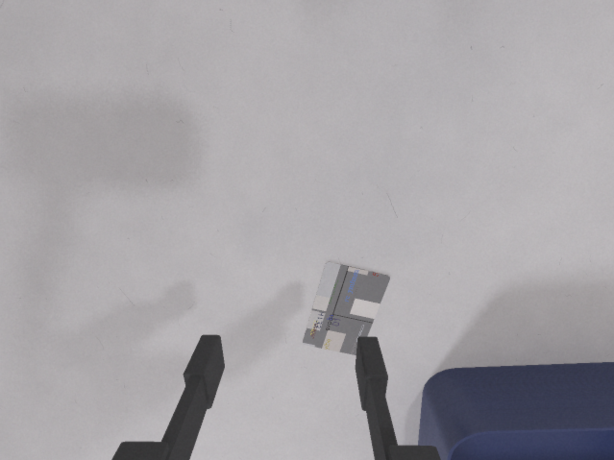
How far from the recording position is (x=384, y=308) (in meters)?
0.254

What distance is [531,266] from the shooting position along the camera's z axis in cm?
23.6

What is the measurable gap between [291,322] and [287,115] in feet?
0.550

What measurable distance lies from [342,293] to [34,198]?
0.809 ft

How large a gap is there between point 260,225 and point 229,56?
0.113 m

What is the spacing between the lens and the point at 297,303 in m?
0.255

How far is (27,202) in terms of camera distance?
227 mm

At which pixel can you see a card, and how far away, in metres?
[344,307], 0.254 metres

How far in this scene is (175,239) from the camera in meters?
0.235

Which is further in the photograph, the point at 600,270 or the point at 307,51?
the point at 600,270

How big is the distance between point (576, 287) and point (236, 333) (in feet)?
0.931

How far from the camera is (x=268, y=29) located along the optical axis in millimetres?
182

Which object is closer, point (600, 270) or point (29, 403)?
point (600, 270)

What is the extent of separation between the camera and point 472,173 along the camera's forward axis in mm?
211

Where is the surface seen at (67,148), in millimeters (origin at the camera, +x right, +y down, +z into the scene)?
(-167, -57, 211)

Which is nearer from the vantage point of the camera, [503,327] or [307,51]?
[307,51]

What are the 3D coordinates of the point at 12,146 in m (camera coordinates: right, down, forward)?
(-0.206, -0.058, 0.212)

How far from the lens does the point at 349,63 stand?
18.8 centimetres
